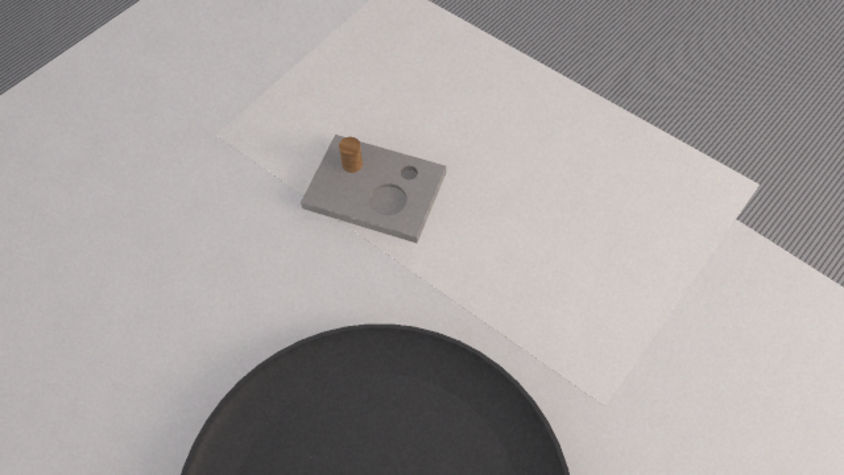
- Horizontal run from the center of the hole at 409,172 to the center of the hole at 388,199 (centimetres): 3.3 cm
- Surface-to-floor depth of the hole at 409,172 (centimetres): 0.6 cm
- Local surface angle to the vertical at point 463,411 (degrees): 89°
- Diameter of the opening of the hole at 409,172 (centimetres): 1.5 cm
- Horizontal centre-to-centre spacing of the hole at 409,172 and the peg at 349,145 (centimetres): 5.1 cm
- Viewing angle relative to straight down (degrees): 30°
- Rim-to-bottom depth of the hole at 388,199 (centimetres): 0.4 cm
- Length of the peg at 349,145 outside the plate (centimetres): 2.8 cm
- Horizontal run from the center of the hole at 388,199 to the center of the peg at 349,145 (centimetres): 4.9 cm
